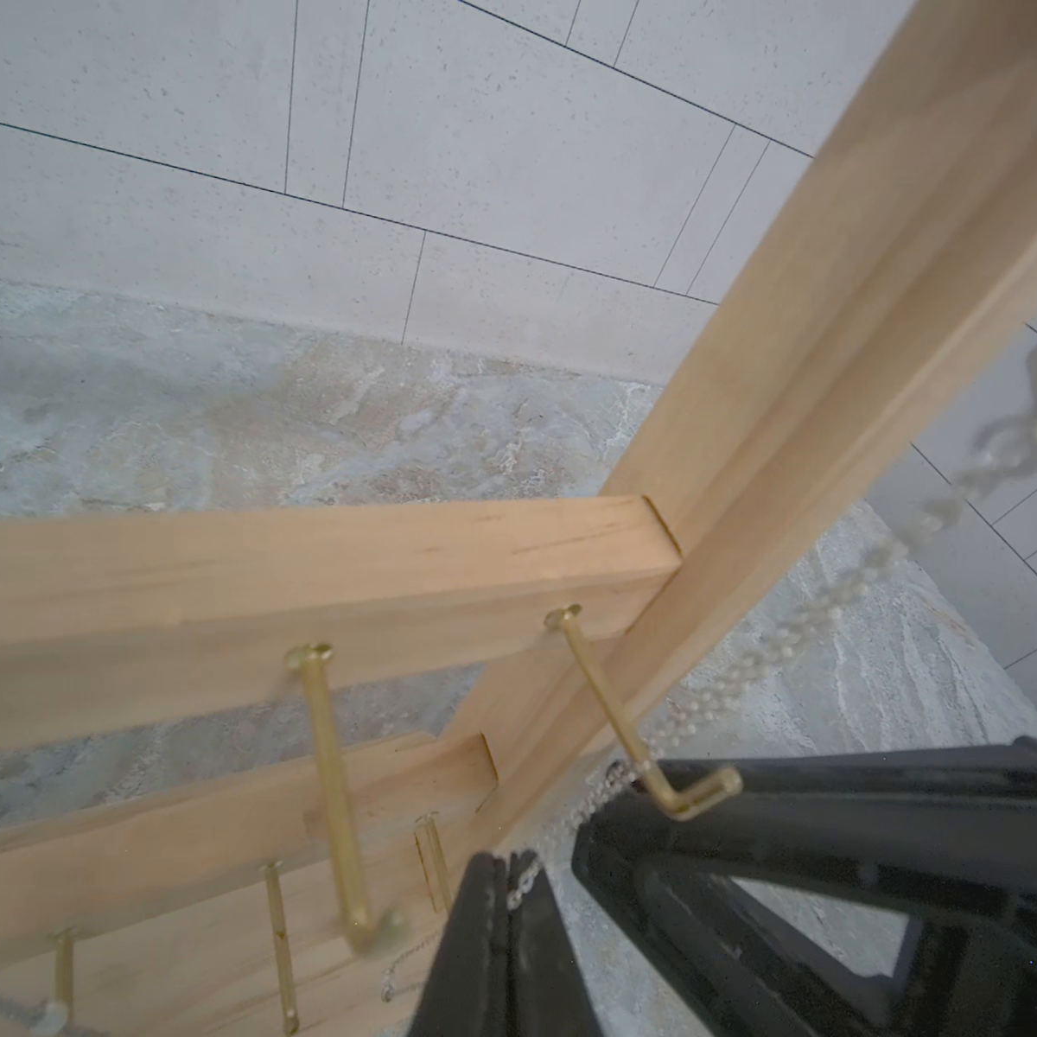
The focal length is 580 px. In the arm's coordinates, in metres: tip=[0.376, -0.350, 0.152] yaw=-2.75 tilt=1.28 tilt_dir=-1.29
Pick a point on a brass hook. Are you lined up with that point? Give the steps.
Brass hook: at (564, 620)
Where the gripper would land, going straight down: (368, 1011)
Error right in the picture ≈ -0.003 m
Error up in the picture ≈ 0.024 m
Picture right, in the arm's axes = (cos(yaw), sin(yaw)) = (cos(-2.75), sin(-2.75)) = (-0.924, -0.382)
Picture up, in the arm's axes = (-sin(yaw), cos(yaw)) = (0.382, -0.924)
Move = error right × picture right + error up × picture up = -0.003 × (-0.924, -0.382) + 0.024 × (0.382, -0.924) = (0.012, -0.021) m
Target = tip + move = (0.376, -0.350) + (0.012, -0.021) = (0.388, -0.371) m
Distance to move = √(0.012² + (-0.021)²) = 0.024 m
Lined up (within 0.02 m)? 0.024 ≥ 0.02, so no
